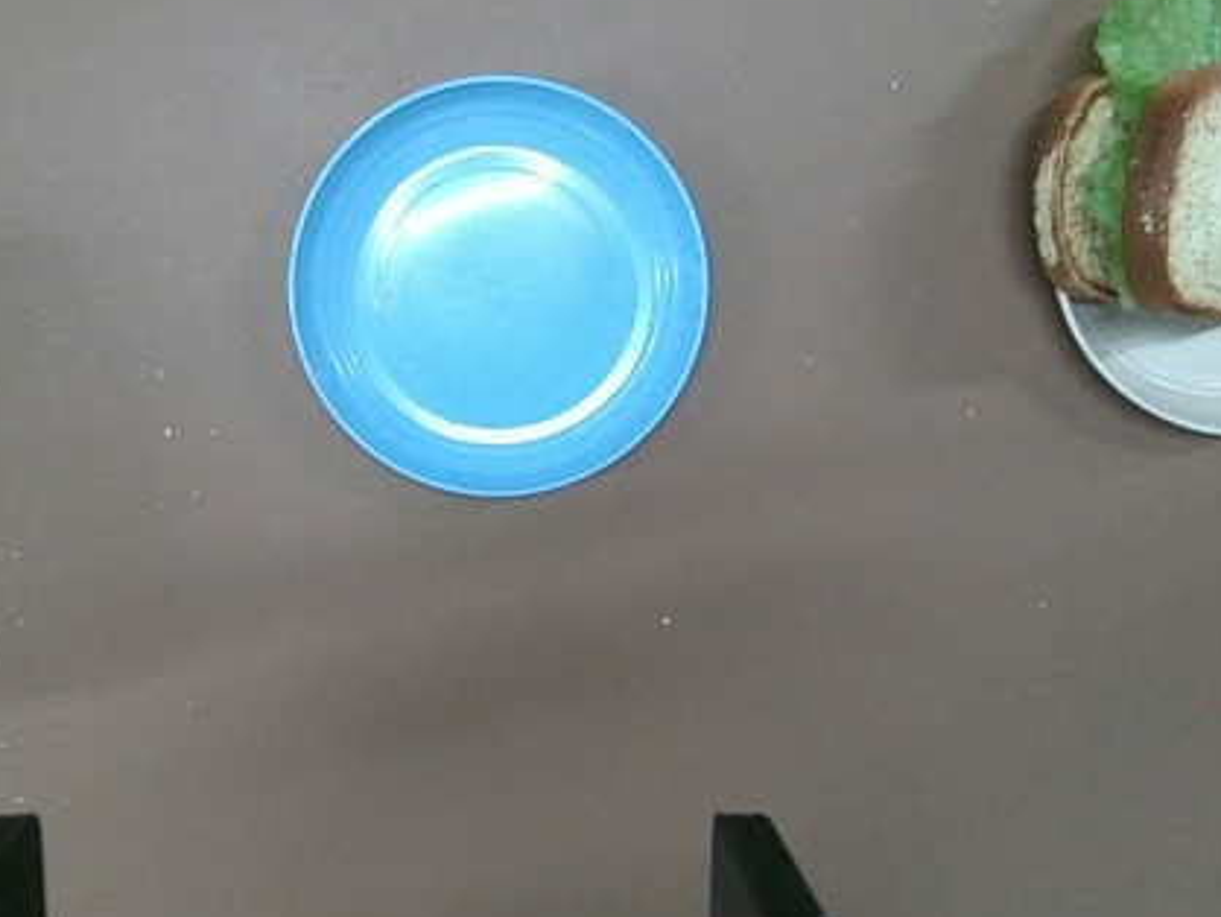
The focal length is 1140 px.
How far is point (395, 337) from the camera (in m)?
0.55
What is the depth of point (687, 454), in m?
0.57
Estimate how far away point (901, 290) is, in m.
0.56
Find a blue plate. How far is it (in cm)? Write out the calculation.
Position in the image: (498, 267)
Edge pixels: (405, 100), (591, 471)
Span in pixels = sqrt((591 - 405)^2 + (471 - 100)^2) = 415 px
Actual span ≈ 19.6 cm
Distance = focal length * actual span / span in pixels = 1140 * 19.6 / 415 = 53.8 cm
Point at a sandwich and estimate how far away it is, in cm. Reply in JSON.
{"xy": [1199, 170], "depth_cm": 45.9}
